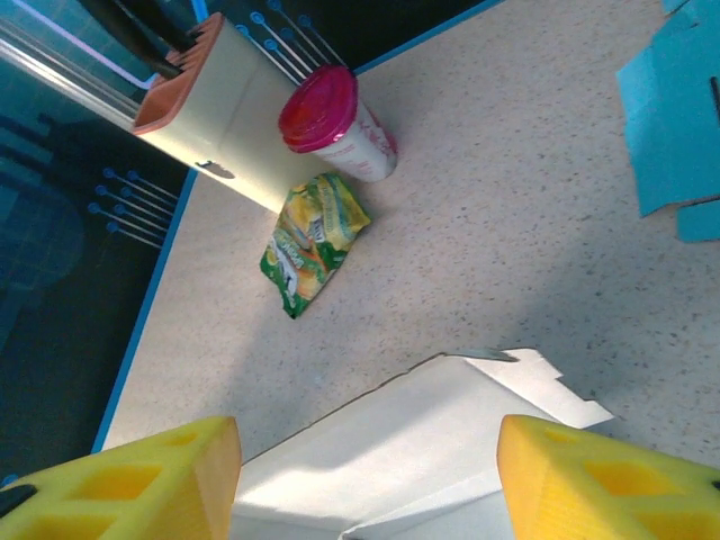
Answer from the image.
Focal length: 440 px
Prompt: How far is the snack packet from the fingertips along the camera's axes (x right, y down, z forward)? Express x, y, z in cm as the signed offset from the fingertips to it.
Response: (-4.3, -9.1, 36.0)

